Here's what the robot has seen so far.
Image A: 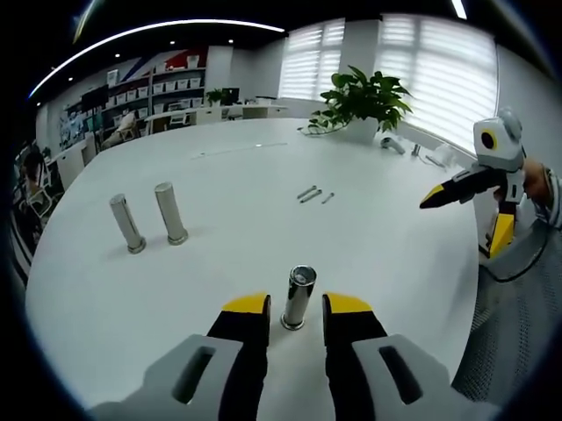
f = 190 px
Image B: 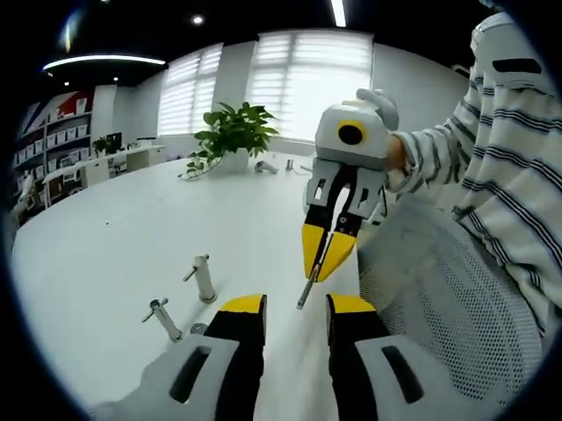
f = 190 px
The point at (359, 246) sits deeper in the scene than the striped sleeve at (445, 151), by 15.7 centimeters.
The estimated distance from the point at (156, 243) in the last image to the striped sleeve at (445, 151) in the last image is 56.2 centimeters.
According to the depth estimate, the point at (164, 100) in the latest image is 273.0 centimeters from the camera.
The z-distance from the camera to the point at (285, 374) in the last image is 13.8 centimeters.
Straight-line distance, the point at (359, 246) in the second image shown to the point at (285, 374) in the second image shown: 30.3 centimeters.
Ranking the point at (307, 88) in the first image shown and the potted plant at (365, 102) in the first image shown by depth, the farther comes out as the point at (307, 88) in the first image shown.
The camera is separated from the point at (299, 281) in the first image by 8.7 centimeters.
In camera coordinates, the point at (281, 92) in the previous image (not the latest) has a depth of 355.6 centimeters.
